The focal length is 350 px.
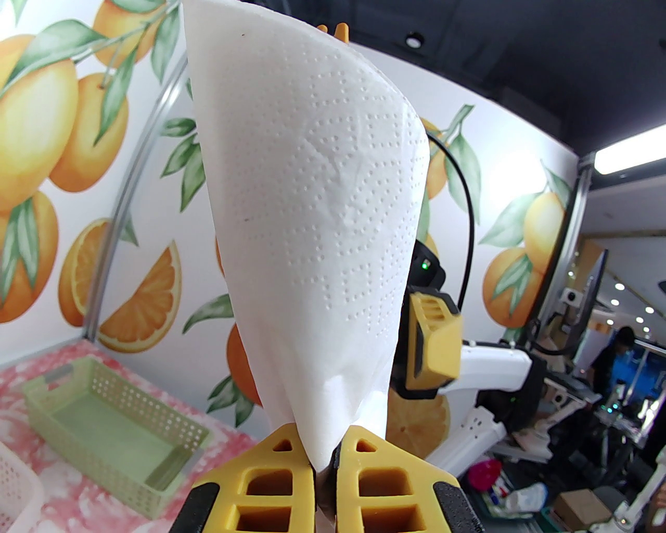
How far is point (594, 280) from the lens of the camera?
54.4cm

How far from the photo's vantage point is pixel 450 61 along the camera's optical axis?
10.236ft

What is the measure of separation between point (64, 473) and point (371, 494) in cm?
53.9

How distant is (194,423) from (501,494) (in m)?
0.791

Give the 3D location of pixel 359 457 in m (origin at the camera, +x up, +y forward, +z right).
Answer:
(-0.043, 0.072, 0.008)

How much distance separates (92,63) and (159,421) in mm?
678

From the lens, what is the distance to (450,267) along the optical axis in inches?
28.45

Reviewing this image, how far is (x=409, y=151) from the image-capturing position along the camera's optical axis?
65mm

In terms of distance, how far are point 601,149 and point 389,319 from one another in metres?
0.810

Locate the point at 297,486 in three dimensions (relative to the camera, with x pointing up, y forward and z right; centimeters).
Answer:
(-4.6, 6.3, -0.6)

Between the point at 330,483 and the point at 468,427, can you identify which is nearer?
the point at 330,483

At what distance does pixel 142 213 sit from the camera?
75.6 cm

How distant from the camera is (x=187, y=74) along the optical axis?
0.720 m

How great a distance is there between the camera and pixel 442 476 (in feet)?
0.206

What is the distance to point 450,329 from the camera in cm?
16.7

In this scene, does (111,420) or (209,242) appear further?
(209,242)

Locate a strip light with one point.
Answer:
(630, 154)

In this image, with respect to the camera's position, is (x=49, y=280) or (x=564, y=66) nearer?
(x=49, y=280)
